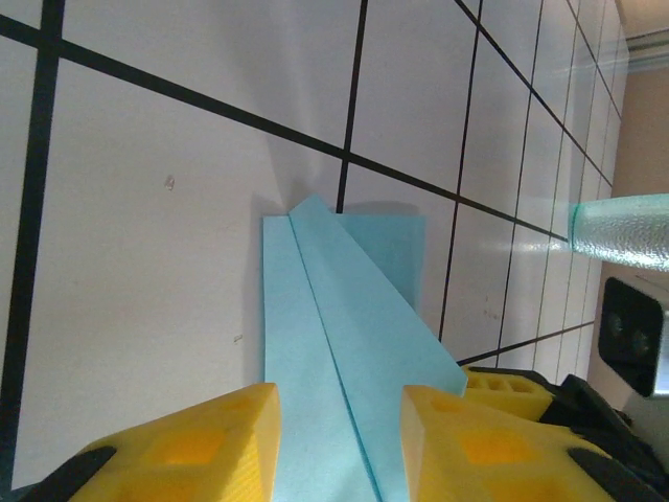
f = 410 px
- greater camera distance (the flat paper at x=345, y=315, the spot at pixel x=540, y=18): the spot at pixel x=540, y=18
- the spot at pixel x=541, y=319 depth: 393 millimetres
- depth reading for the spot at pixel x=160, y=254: 111 millimetres
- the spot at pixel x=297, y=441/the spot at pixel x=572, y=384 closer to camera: the spot at pixel x=297, y=441
